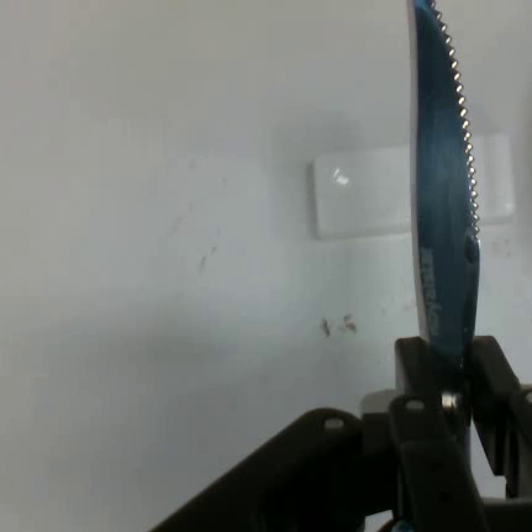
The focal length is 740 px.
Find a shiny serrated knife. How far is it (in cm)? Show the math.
Position in the image: (444, 191)
Endpoints: (414, 184), (475, 183)
Size in pixels = sqrt((475 - 414)^2 + (184 - 183)^2) = 61 px
Physical size: about 1.4 cm
Depth = focal length * physical size / size in pixels = 740 * 1.4 / 61 = 17.0 cm
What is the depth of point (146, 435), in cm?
30.1
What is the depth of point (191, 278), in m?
0.301
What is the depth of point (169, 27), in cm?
30.6
